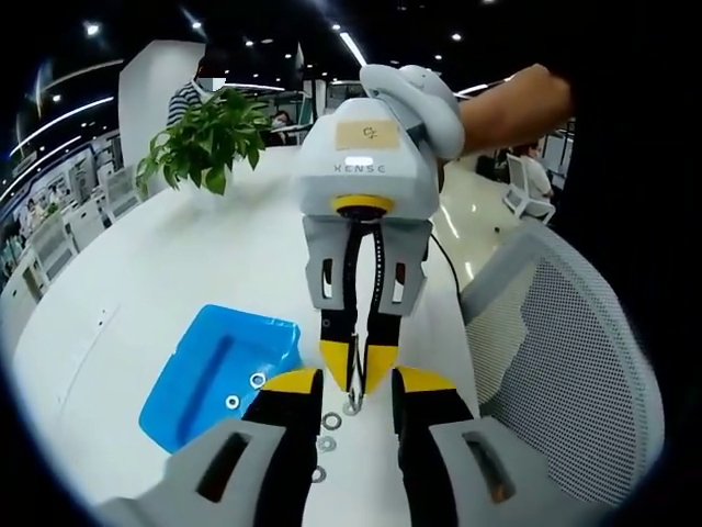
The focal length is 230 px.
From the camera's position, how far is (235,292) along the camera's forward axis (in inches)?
12.41

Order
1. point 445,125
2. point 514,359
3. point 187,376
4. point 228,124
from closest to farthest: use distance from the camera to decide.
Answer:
point 445,125, point 187,376, point 514,359, point 228,124

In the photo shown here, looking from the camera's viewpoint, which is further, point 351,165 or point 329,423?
point 329,423

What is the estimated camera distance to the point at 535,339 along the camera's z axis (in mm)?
194

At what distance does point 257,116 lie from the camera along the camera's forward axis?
480 mm

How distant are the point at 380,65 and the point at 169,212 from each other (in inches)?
32.06

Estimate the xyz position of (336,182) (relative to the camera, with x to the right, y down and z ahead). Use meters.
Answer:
(-0.007, -0.031, 0.083)

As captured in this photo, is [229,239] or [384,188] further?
[229,239]

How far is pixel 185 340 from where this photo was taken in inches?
7.19

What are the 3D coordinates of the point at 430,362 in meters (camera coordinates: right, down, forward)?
(0.085, 0.112, 0.238)

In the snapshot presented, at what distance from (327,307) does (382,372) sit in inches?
2.36

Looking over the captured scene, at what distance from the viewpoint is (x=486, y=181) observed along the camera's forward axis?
4006 mm

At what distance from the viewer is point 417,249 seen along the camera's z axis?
14.4 centimetres

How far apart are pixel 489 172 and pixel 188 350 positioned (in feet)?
17.60

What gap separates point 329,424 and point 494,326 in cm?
23.7

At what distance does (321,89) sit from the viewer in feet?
14.49

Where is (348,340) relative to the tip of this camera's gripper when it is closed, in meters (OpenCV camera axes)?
(-0.009, -0.007, 0.036)

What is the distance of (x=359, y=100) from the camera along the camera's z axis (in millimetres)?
84

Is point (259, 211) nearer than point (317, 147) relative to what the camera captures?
No

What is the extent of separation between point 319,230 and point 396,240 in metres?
0.05

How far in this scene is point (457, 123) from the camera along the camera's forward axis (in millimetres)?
78

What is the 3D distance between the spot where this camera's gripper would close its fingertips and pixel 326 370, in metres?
0.13

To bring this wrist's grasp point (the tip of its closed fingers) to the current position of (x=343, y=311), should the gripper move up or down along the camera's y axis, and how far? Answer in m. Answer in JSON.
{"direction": "up", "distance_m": 0.027}

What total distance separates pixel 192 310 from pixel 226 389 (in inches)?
5.87

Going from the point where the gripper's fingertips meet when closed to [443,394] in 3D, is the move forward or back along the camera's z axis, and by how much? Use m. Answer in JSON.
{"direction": "back", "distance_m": 0.038}

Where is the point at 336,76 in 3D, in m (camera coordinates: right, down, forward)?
(-0.464, -4.470, 4.161)

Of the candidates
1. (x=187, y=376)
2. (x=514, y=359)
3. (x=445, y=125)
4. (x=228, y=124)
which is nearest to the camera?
(x=445, y=125)
